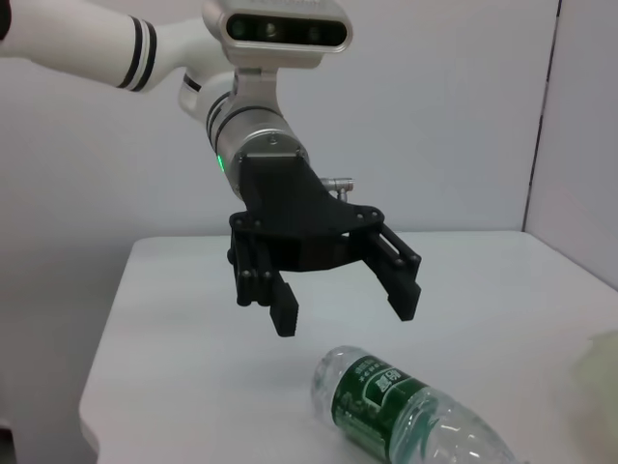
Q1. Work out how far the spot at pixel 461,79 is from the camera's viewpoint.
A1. about 0.840 m

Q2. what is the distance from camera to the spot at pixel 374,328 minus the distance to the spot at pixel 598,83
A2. about -0.136 m

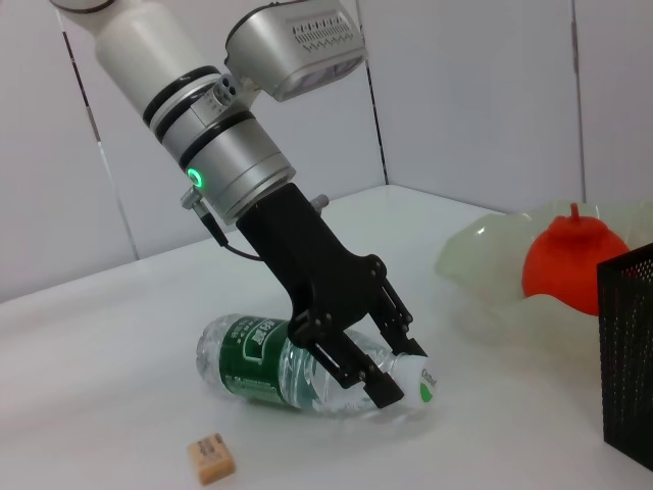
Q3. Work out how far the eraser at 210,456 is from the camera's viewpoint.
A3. about 0.394 m

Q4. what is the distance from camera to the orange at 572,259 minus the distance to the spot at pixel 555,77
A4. about -0.142 m

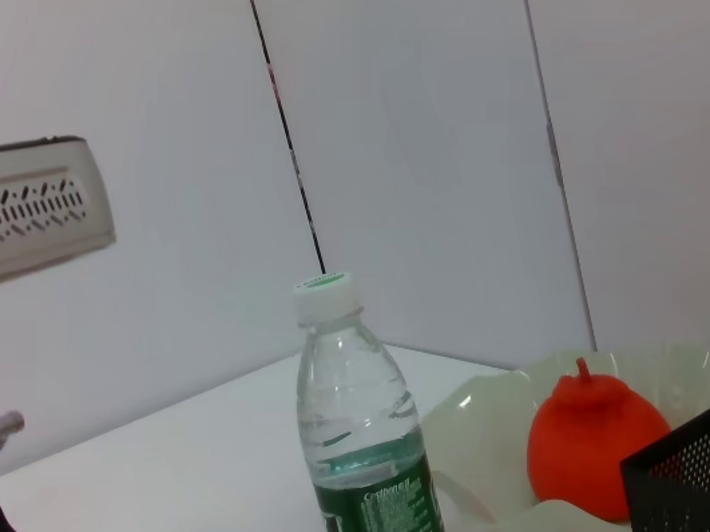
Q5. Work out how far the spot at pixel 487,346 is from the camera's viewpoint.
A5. about 0.746 m

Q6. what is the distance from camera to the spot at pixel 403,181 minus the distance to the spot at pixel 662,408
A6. about 0.250 m

